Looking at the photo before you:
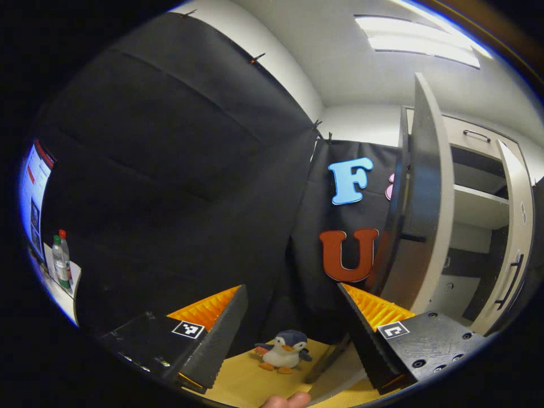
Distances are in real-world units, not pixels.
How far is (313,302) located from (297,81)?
7.223 ft

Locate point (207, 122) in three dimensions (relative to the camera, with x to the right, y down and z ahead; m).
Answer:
(-0.242, -0.331, 0.573)

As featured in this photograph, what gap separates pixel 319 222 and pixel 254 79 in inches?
32.41

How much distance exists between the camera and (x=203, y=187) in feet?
1.993

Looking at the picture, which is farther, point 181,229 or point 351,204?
point 351,204

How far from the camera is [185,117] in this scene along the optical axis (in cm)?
50.5

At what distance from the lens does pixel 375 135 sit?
1.524m

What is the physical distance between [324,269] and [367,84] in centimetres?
218.6

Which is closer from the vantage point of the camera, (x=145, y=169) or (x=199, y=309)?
(x=199, y=309)

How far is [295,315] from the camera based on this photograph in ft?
2.239

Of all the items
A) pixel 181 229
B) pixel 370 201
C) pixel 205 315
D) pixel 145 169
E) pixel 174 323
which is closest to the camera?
pixel 174 323

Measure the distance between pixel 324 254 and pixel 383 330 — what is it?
711 mm

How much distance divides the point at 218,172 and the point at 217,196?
9.8cm

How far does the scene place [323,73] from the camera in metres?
1.560

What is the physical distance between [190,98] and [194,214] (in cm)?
45.9

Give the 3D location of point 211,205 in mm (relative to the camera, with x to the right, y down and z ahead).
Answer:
(-216, 7, 625)

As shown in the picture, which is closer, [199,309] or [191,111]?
[199,309]

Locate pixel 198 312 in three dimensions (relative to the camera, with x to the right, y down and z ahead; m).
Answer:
(-0.052, 0.079, 0.093)

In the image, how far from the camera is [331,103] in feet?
6.784

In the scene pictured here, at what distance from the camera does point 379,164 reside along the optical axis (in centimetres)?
74.0

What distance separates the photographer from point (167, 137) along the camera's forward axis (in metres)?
0.477

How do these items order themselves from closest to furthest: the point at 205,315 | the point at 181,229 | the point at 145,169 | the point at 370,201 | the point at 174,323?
the point at 174,323
the point at 205,315
the point at 145,169
the point at 181,229
the point at 370,201

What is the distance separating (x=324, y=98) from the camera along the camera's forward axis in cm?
202.7
